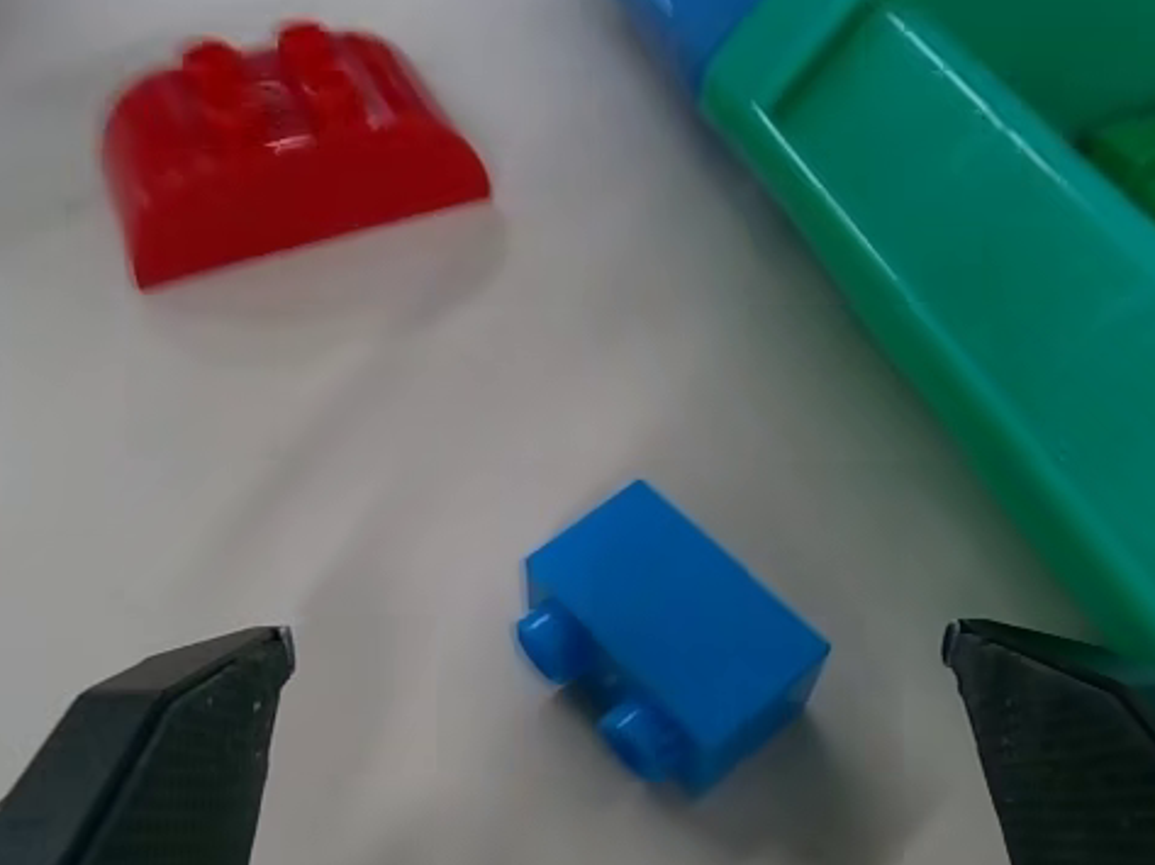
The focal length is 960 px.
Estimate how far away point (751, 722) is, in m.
0.106
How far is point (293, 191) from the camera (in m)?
0.160
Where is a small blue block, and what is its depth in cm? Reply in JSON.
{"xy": [671, 632], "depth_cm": 11.0}
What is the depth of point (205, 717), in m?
0.079
